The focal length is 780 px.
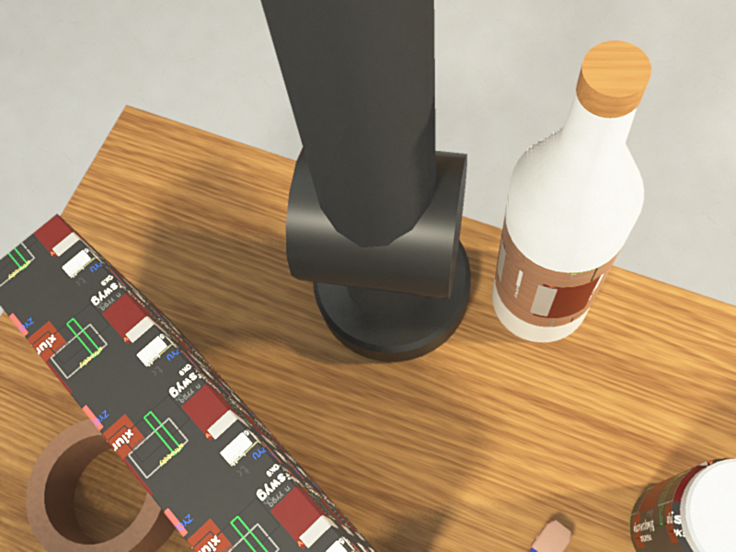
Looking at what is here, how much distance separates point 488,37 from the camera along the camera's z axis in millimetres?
1767

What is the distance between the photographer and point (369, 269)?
1.570ft

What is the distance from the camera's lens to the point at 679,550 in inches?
17.59

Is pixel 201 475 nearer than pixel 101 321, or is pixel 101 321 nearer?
pixel 201 475

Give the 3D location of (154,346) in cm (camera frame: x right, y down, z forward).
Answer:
(-11.6, 3.8, 42.1)

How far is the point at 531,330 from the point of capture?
58.8cm

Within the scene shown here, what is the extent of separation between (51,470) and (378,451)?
239mm

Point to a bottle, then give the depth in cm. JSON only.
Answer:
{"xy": [572, 201], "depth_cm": 41.5}

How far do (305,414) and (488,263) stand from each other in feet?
0.63

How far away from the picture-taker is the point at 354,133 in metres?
0.36

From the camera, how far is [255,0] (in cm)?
186.9

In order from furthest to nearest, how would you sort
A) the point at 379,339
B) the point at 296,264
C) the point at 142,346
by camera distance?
the point at 379,339 → the point at 296,264 → the point at 142,346

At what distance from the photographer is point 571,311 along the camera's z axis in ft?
1.78

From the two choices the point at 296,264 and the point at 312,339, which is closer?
the point at 296,264

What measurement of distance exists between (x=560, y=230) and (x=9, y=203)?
158.4 cm

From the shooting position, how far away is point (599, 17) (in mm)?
1758

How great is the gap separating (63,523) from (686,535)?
1.387 ft

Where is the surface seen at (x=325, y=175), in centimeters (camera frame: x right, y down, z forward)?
(-2.2, -5.3, 40.7)
